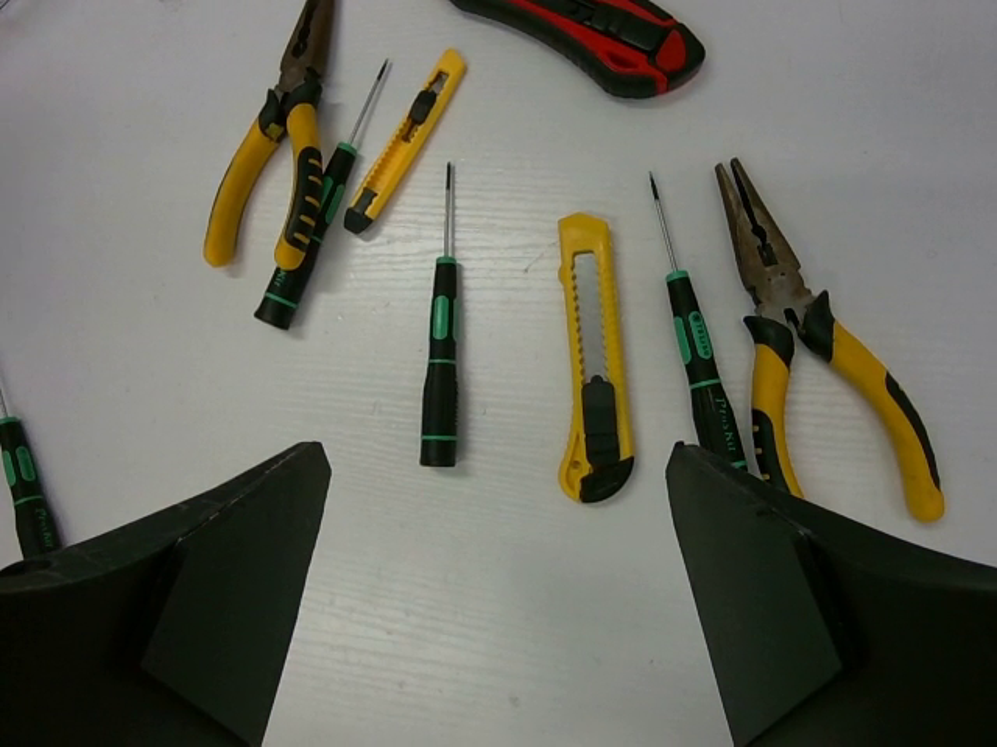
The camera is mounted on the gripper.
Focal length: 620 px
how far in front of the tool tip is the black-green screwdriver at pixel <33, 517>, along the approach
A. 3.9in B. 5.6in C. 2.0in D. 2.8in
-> D
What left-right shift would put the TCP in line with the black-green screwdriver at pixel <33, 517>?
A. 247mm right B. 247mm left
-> B
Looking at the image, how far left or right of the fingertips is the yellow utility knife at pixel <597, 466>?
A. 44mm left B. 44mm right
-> B
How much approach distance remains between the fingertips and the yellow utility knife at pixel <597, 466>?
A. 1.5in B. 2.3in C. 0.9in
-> B
